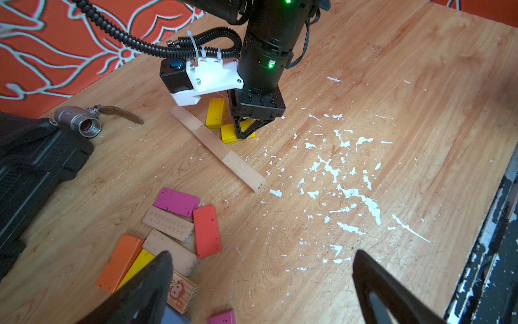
will need to grip the red block located at (207, 230), how wide is it
Give it in mm.
Answer: 33 millimetres
Where along the depth axis is the orange block located at (119, 262), counting from the camera? Give it in mm.
Answer: 241 millimetres
For the log: distance between the magenta block located at (176, 201) and the metal valve located at (81, 123)? Give it in mm.
Answer: 232 millimetres
Tell me which of the metal valve and the red block located at (207, 230) sits nearer to the lens.
Answer: The red block
